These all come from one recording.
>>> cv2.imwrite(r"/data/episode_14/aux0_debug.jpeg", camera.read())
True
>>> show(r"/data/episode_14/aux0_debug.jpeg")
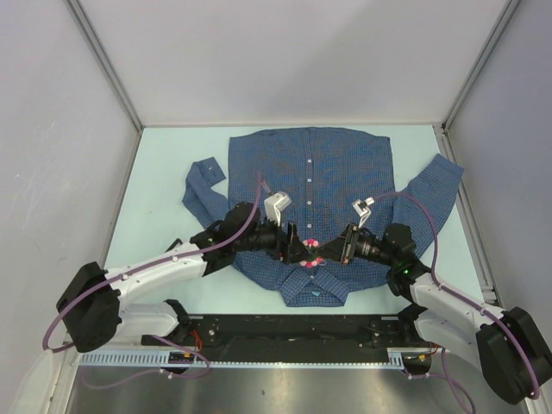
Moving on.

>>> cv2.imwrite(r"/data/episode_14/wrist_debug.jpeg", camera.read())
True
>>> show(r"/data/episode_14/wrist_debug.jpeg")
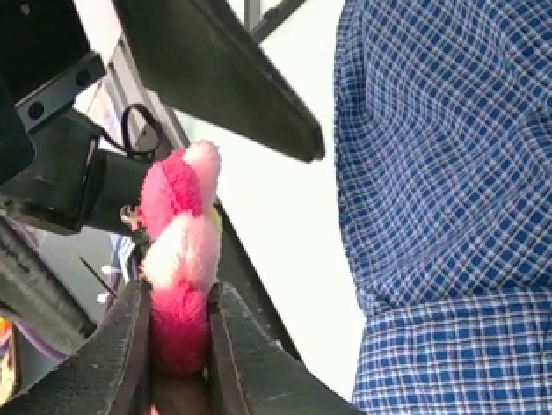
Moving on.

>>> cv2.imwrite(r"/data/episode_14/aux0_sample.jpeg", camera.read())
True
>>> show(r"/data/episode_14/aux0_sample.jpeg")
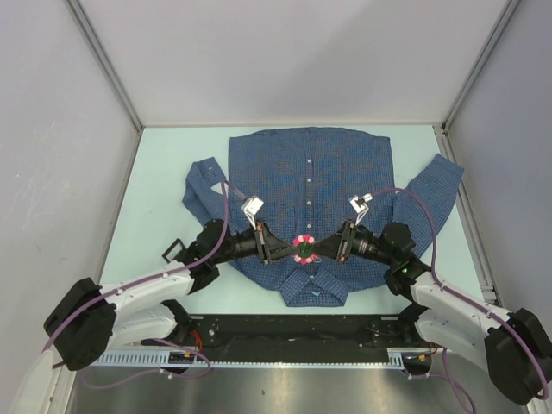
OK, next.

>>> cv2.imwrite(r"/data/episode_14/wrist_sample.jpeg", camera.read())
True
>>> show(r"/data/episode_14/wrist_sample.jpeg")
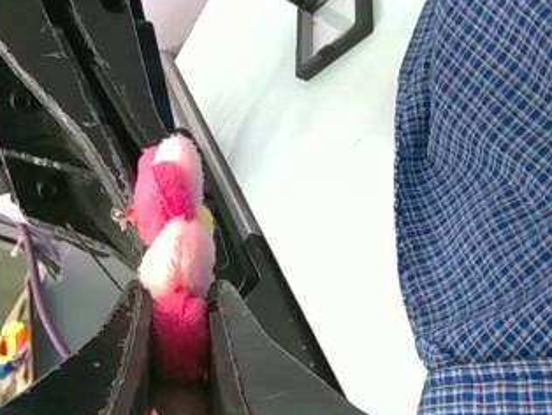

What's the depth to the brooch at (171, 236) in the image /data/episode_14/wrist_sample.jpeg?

0.127 metres

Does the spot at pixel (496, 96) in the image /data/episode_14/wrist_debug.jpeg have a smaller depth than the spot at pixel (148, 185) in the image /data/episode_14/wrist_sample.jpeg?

no

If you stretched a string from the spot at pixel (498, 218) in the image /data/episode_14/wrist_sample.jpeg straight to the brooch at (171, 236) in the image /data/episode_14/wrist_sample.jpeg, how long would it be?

0.232 metres

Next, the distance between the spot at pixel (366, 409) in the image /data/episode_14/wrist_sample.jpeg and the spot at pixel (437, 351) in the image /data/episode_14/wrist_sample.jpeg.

0.071 metres

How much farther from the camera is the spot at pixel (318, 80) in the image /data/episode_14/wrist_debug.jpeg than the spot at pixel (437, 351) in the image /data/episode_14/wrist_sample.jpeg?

0.122 metres

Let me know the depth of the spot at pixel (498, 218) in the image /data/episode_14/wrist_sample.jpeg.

0.326 metres

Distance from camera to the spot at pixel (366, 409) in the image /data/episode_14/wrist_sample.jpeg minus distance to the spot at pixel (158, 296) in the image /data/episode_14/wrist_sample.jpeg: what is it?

0.234 metres

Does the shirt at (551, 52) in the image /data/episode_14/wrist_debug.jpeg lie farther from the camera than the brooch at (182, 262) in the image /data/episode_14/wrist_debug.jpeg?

yes

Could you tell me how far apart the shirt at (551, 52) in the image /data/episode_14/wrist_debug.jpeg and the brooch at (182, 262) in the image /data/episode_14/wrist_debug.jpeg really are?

0.215 metres

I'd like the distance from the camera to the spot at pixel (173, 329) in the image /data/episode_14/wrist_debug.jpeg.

0.119 metres

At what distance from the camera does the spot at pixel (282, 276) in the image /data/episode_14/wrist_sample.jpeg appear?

0.465 metres

